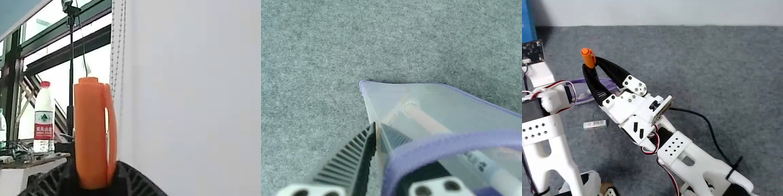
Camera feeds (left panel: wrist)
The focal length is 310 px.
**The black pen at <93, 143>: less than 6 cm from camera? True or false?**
false

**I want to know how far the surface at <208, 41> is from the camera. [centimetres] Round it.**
55

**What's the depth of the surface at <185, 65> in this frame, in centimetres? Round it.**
57

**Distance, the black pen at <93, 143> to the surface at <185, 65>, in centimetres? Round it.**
48

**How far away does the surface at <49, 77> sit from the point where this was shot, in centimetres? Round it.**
136

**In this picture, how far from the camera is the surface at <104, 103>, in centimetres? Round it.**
12

